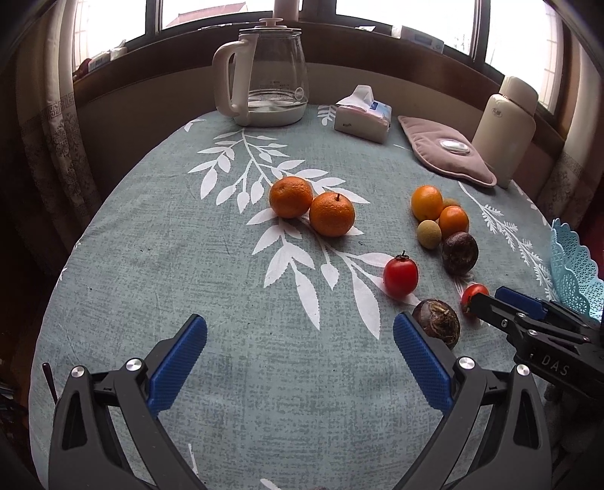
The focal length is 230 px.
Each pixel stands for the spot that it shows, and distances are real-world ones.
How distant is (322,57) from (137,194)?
1.690 feet

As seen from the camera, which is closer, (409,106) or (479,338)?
(479,338)

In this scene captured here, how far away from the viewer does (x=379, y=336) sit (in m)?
0.147

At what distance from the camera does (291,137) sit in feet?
1.073

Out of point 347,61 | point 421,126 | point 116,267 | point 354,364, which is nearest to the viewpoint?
point 354,364

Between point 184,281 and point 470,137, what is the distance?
31.44 inches

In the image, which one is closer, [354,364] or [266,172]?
[354,364]

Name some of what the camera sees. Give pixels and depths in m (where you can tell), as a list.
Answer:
- glass kettle [264,75]
- cream thermos [506,128]
- tissue pack [364,115]: 0.329 m
- leaf-print tablecloth [264,377]: 0.122 m

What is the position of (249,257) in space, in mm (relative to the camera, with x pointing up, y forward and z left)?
(-7, 182, 40)

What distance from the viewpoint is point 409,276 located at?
0.516ft

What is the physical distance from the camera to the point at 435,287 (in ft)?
0.573

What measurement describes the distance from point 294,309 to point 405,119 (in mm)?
480

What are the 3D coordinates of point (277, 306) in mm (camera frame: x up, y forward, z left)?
(-40, 157, 15)

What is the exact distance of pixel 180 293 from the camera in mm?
153

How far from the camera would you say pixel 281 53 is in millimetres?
289

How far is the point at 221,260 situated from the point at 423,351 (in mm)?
153

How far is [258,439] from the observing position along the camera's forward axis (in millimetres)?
96

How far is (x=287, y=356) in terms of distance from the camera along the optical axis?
0.133 m
